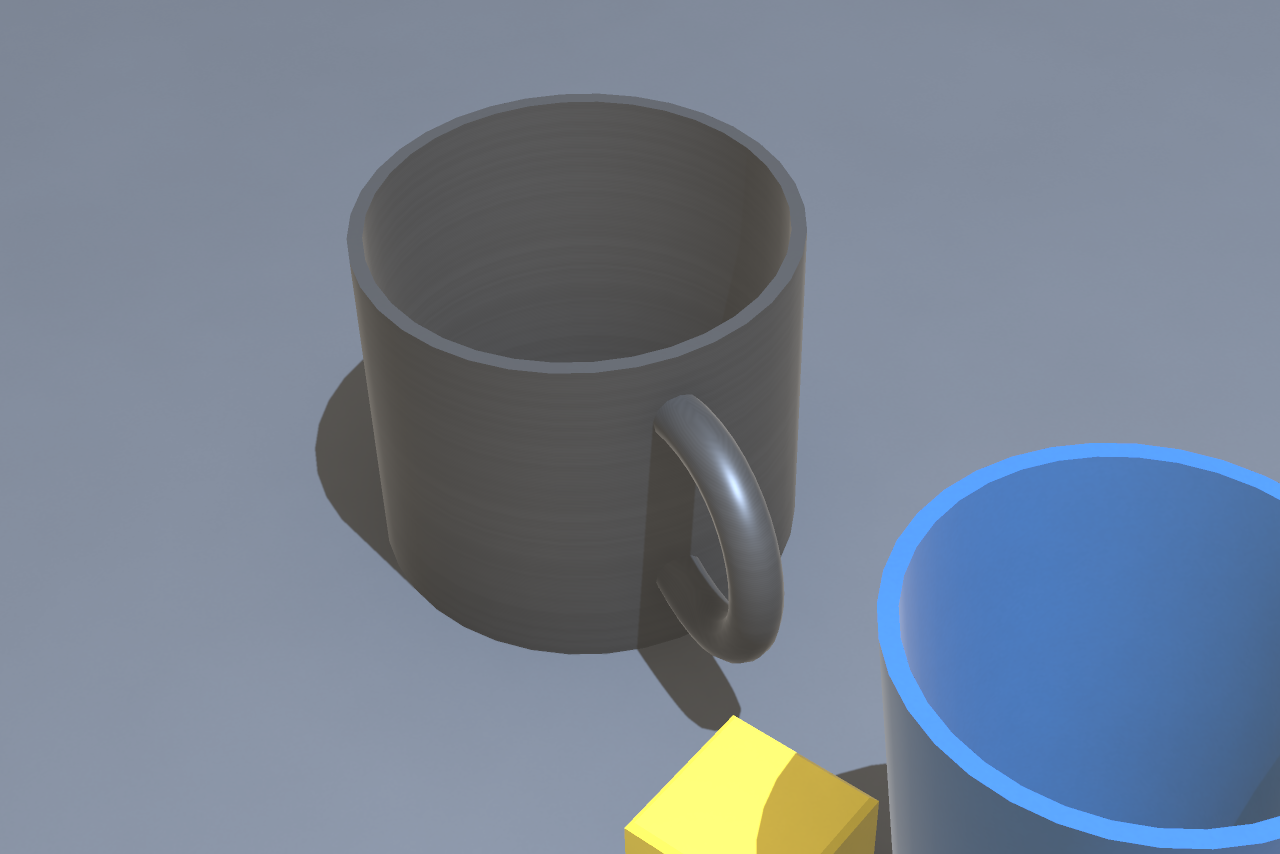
The camera sees the spot at pixel column 1193, row 486 at a depth of 31 cm.
The distance between the lens and the mug seen at column 597, row 449 is 39 cm.
Measured from the camera, the spot at pixel column 635, row 237 is 46 cm away.
The straight-line distance between the mug seen at column 597, row 449 and the spot at pixel column 635, row 237 is 9 cm.
The camera sees the spot at pixel column 1048, row 27 at a depth of 59 cm.
The spot at pixel column 1192, row 787 and the spot at pixel column 595, row 284 are 19 cm apart.
